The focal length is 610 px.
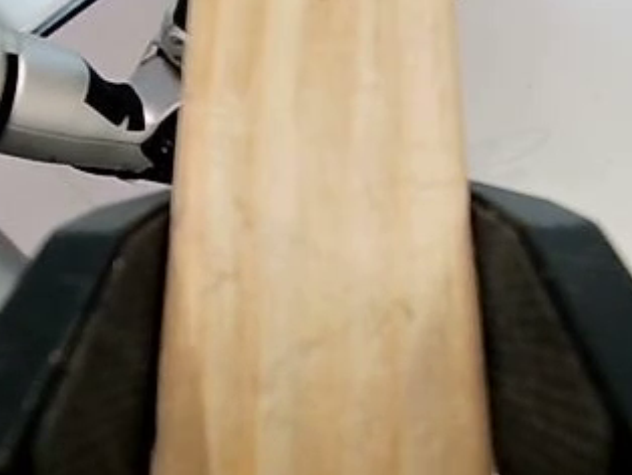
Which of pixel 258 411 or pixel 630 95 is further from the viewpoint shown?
pixel 630 95

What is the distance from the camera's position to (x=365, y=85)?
0.085m

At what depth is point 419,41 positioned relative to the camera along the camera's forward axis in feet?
0.284

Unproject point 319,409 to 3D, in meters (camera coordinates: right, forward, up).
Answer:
(0.000, 0.076, -0.021)

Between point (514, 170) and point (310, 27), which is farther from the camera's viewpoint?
point (514, 170)

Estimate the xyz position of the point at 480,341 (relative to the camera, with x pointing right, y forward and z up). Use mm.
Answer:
(21, 79, -13)

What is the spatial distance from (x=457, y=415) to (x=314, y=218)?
30mm

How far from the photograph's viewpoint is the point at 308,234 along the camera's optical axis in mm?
80

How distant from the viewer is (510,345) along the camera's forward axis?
0.073m

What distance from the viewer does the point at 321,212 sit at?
8.1 cm

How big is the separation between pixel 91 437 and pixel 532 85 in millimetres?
451

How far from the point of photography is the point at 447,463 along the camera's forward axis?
7.5 cm

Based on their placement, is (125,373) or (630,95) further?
(630,95)

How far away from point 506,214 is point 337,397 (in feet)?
0.100

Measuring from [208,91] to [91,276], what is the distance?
32 mm

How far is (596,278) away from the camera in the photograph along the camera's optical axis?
6.4 cm

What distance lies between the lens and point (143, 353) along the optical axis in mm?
75

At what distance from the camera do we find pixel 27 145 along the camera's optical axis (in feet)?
1.105

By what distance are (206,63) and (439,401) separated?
55 millimetres

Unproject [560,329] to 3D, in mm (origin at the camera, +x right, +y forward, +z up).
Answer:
(24, 61, -9)

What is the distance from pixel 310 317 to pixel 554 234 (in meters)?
0.031
